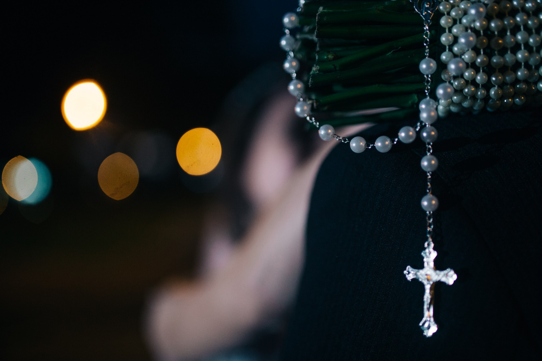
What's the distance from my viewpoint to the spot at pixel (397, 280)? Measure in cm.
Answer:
Roughly 19.2 cm.
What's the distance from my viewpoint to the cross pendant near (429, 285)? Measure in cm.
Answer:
Roughly 18.2 cm.
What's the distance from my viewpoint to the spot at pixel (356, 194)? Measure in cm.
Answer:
Roughly 19.7 cm.
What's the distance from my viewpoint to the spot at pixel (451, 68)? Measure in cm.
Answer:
Roughly 19.9 cm.
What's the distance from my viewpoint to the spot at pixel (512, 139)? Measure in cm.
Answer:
Roughly 19.3 cm.
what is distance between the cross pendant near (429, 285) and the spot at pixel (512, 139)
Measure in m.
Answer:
Roughly 0.077 m.
